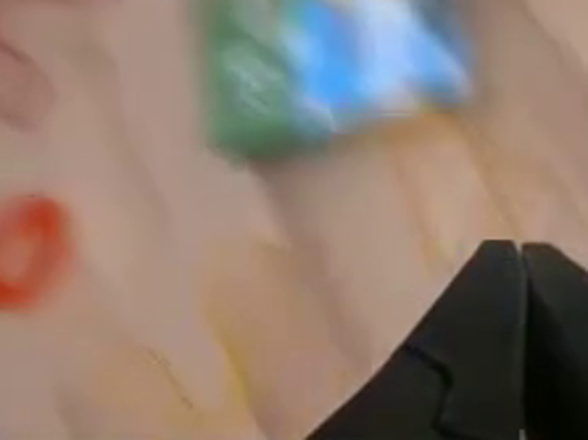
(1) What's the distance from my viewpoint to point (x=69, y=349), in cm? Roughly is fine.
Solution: 43 cm
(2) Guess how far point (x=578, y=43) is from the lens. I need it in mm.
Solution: 310 mm
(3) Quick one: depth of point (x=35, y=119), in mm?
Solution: 457 mm
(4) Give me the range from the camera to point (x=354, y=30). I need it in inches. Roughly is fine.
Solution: 13 in
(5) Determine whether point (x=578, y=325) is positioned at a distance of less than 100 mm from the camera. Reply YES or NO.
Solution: YES
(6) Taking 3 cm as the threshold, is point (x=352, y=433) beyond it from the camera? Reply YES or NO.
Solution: YES
